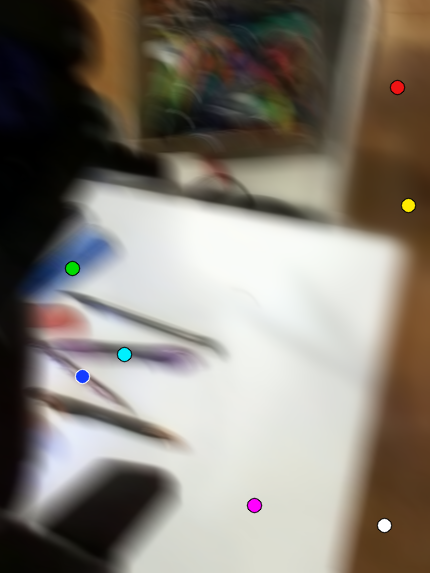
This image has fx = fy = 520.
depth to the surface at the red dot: 110.0 cm.
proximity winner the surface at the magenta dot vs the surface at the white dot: The surface at the magenta dot.
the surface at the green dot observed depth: 44.9 cm.
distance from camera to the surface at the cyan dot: 45.1 cm.
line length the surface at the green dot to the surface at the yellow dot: 88.2 cm.
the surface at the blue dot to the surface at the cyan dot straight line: 4.7 cm.
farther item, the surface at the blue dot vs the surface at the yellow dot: The surface at the yellow dot.
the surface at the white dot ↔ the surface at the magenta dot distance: 95.0 cm.
